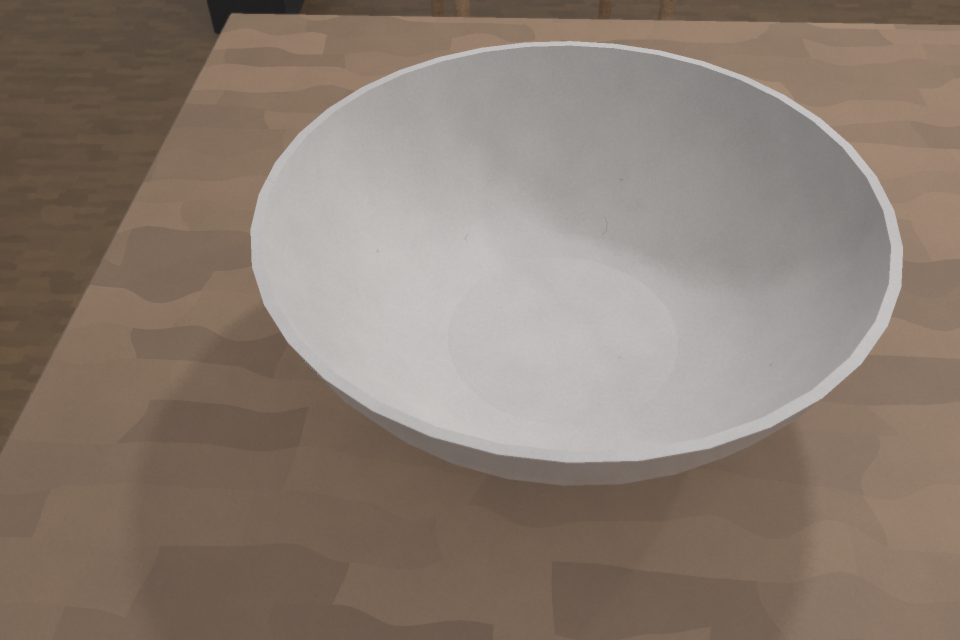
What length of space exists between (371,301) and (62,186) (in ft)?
5.65

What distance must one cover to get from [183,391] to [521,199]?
0.435 ft

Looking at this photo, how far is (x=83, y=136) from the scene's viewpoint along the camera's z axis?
1.93 meters

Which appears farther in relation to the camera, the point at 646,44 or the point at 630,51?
the point at 646,44

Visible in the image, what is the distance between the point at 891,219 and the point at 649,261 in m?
0.09

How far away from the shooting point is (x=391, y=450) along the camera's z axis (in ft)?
0.91

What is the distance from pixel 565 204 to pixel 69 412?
0.18 m

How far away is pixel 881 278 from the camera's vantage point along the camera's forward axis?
0.801 ft

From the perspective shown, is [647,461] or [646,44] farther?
[646,44]

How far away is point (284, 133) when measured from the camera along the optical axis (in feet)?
1.28

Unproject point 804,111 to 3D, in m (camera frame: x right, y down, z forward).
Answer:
(0.101, -0.065, 0.292)

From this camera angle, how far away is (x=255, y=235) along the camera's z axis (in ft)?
0.84

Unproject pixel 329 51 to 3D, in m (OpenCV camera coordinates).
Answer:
(-0.070, -0.125, 0.437)

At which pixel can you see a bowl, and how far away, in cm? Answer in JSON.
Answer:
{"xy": [576, 259], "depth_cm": 32.7}

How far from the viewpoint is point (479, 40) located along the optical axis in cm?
44.1

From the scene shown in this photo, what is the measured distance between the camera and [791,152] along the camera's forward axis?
0.30 m

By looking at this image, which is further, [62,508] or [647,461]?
[62,508]

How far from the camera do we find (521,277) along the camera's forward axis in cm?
32.1
